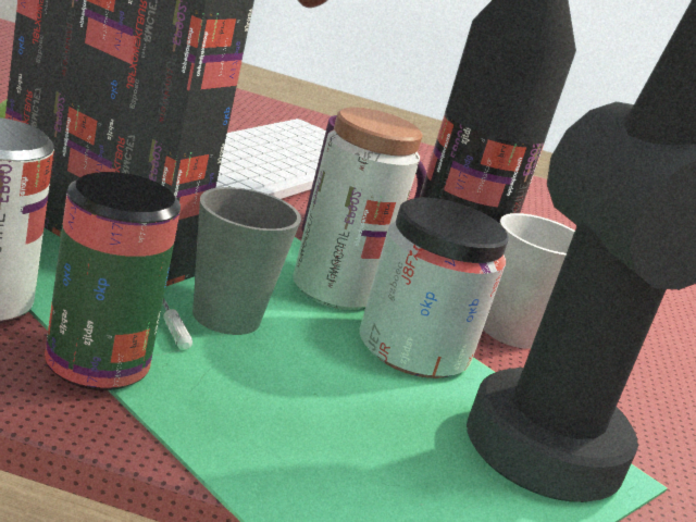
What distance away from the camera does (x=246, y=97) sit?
127.1 cm

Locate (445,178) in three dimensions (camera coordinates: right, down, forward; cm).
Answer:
(8.1, -6.9, 80.5)

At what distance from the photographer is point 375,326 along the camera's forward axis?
0.707m

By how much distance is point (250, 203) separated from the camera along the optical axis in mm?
715

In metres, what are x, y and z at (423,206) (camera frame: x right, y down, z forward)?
(0.056, -0.040, 0.709)

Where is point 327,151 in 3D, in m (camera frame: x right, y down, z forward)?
(-0.015, -0.084, 0.739)

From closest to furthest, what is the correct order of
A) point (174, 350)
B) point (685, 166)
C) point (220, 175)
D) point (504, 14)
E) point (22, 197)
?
point (685, 166) < point (22, 197) < point (174, 350) < point (504, 14) < point (220, 175)

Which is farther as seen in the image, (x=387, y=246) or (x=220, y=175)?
(x=220, y=175)

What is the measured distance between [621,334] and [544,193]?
2.130 feet

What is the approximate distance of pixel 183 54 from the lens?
656mm

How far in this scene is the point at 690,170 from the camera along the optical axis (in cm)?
52.2

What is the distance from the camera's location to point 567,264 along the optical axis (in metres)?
0.596

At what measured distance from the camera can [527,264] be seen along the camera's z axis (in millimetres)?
762

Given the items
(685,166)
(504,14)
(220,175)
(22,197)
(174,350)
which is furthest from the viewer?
(220,175)

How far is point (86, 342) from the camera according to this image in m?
0.575

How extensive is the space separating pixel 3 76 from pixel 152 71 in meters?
0.504

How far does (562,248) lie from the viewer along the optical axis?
81.6cm

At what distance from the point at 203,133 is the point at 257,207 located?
0.220ft

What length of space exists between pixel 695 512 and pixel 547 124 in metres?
0.324

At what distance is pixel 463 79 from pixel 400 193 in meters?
0.117

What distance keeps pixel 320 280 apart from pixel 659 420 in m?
0.285

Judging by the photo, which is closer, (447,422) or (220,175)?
(447,422)
